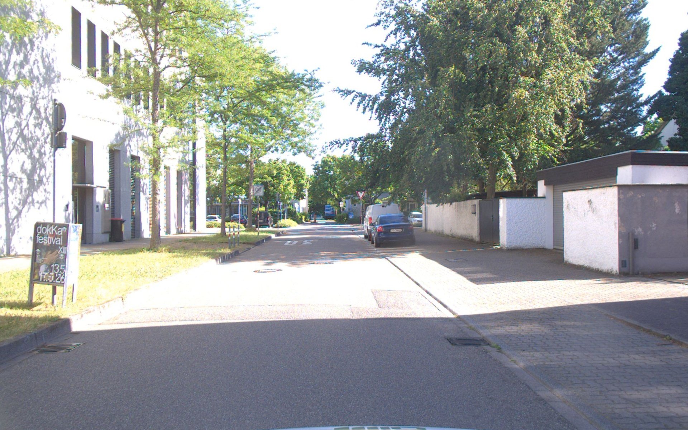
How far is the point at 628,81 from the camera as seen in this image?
26817 mm

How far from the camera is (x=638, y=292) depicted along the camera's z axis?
33.1ft

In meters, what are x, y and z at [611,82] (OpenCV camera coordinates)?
(11.64, -5.46, 25.68)

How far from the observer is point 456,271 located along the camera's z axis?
14746 millimetres

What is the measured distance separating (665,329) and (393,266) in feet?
33.1

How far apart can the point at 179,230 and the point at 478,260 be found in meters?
26.7

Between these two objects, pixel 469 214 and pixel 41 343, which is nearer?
pixel 41 343

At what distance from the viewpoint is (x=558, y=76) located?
67.7 ft

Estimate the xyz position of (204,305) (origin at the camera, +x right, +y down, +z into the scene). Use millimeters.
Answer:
(-2490, 1534, 9940)

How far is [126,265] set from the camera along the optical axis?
15.0 metres

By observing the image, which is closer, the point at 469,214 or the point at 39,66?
the point at 39,66

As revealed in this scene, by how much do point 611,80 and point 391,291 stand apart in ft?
62.7

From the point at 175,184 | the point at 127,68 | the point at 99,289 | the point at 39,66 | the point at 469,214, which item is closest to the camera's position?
the point at 99,289

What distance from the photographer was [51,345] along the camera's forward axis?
23.2 ft

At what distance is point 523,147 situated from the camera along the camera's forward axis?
2184 centimetres

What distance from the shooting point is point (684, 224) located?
12.9m

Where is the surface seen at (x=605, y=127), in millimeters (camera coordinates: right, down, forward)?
(11820, -3718, 26719)

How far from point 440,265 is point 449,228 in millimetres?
15154

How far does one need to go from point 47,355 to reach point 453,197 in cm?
2593

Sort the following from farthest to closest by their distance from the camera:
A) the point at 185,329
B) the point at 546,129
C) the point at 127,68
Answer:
the point at 546,129, the point at 127,68, the point at 185,329

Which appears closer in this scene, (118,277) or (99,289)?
(99,289)

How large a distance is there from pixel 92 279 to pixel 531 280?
30.1ft

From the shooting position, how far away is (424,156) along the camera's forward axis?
2076 cm
